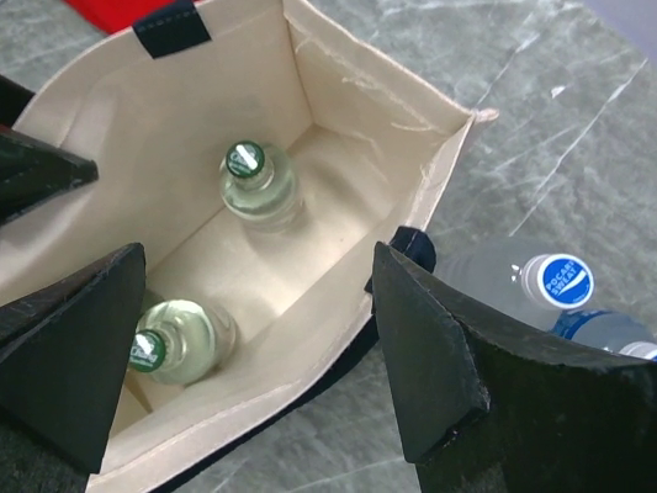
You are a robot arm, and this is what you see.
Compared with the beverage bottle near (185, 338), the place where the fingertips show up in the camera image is higher.
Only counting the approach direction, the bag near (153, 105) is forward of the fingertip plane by 16.6 cm.
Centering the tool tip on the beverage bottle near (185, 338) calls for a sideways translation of 5.8 cm left.
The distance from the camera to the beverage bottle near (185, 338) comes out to 34.7 cm.
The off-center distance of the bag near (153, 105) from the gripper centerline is 7.5 cm left.
